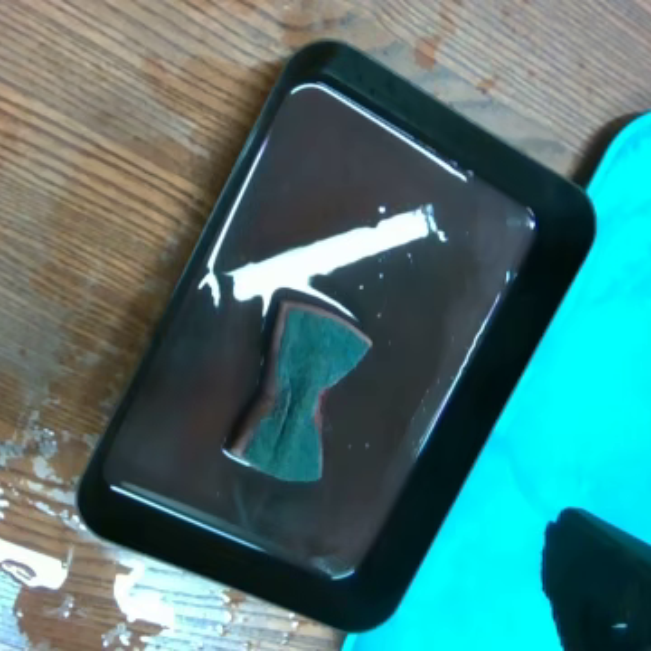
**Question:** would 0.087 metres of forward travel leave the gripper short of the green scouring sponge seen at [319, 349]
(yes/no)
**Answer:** yes

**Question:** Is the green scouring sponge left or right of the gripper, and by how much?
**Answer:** 0.030 metres right

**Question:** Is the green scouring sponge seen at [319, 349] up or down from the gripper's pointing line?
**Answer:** down

